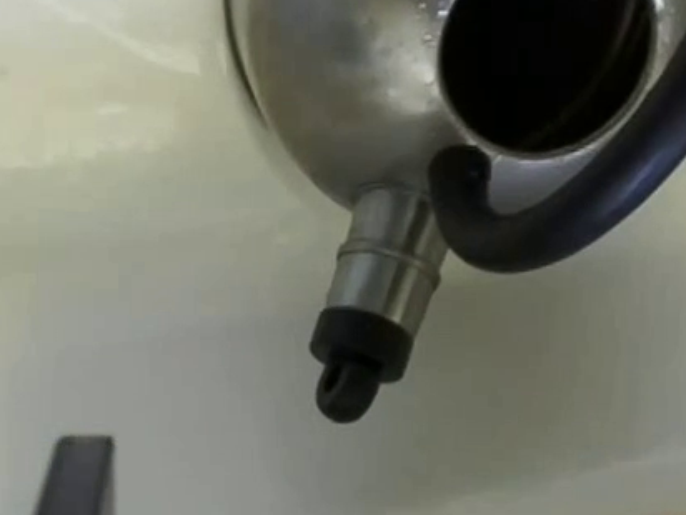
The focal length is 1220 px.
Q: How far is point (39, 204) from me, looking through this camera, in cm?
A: 53.2 cm
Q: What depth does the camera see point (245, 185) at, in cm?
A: 55.1 cm
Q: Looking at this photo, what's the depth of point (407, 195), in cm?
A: 44.5 cm
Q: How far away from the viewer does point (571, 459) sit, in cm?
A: 47.7 cm
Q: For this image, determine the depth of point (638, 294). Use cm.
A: 56.4 cm
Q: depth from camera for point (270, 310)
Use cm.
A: 55.8 cm
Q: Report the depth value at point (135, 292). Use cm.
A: 55.2 cm
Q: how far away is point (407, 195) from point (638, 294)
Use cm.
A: 16.6 cm
